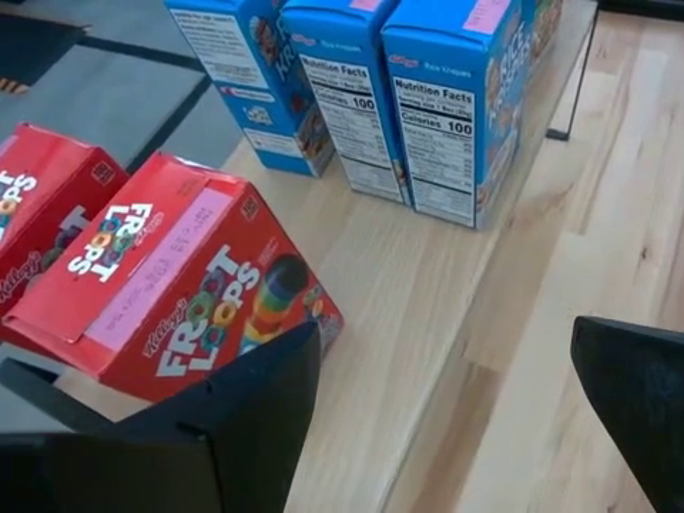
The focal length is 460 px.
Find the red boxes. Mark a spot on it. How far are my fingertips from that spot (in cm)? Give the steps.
Where the fingertips would meet: at (444, 341), depth ~ 11.0 cm
Red boxes: at (156, 285), depth ~ 13.3 cm
Forward = object depth - fingertip depth = 13.3 - 11.0 = 2.3 cm
Right of the fingertips ~ -8.2 cm
Down from the fingertips ~ -1.2 cm
Straight-line distance = sqrt(forward**2 + right**2 + down**2) = sqrt(2.3**2 + (-8.2)**2 + (-1.2)**2) = 8.6 cm
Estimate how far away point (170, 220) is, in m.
0.14
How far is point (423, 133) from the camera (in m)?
0.21
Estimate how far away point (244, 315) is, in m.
0.17
